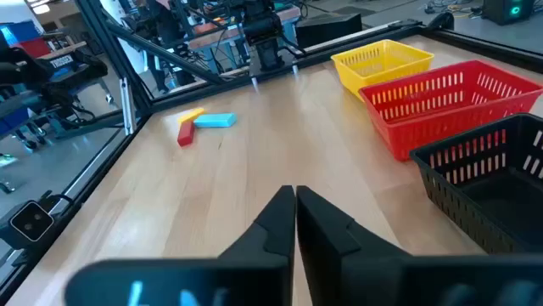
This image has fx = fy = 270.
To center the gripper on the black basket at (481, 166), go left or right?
Right.
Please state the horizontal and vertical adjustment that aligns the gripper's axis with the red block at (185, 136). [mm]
170 mm left and 96 mm down.
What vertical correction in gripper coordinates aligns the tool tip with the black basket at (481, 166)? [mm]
44 mm down.
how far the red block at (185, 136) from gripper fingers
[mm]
~435 mm.
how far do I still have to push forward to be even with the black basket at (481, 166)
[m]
~0.133 m.
